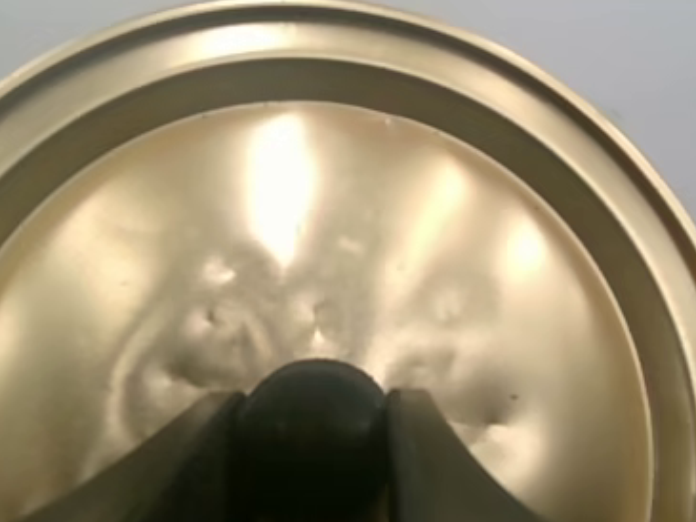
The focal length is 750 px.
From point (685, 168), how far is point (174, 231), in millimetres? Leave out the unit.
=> 291
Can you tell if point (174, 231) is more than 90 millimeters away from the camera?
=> Yes.
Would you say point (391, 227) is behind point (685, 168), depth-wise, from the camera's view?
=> No.
